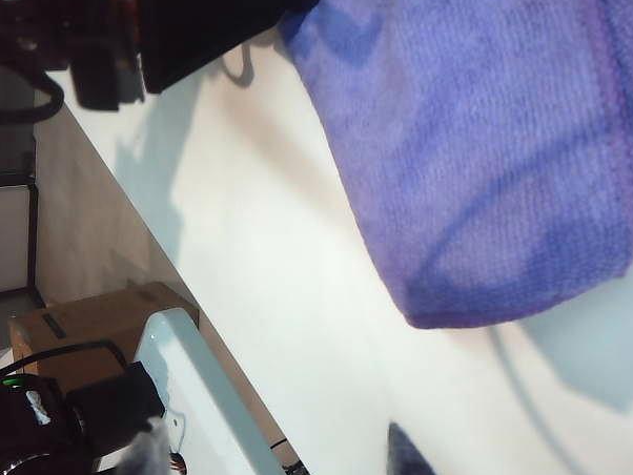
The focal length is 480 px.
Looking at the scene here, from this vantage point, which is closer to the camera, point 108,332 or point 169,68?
point 169,68

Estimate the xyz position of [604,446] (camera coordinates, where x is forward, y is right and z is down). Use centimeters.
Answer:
(15.3, 9.3, 6.8)

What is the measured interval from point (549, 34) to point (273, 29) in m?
0.13

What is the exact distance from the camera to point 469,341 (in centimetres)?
18.3

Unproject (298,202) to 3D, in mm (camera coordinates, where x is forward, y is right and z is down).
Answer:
(242, -9, -18)

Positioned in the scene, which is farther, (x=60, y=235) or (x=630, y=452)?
(x=60, y=235)

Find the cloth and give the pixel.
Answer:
(487, 160)

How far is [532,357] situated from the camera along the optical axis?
0.17 meters

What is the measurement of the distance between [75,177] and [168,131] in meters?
2.81

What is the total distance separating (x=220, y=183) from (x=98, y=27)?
14.4 cm

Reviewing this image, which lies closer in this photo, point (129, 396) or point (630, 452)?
point (630, 452)

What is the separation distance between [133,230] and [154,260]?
0.22 m

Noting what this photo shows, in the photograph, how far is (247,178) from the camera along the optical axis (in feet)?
0.88

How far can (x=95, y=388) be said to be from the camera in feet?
1.32

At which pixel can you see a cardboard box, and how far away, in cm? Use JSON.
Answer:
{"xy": [88, 317], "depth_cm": 189.2}

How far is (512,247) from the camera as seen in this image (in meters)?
0.16

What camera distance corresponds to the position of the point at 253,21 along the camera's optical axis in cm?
19.3

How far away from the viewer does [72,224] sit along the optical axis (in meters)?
2.99

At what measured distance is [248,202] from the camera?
0.894 feet
